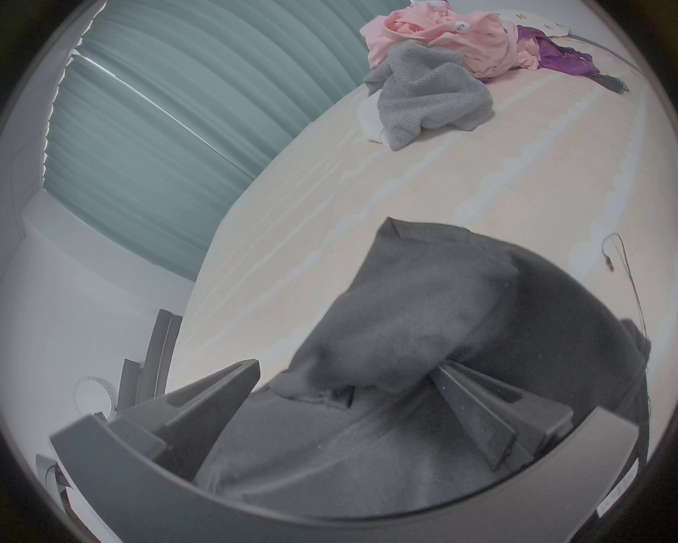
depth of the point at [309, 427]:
9.5 cm
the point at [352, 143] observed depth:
27.8 cm
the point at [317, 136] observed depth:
48.2 cm
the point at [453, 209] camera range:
11.5 cm
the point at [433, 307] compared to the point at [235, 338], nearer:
the point at [433, 307]
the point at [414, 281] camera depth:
9.4 cm
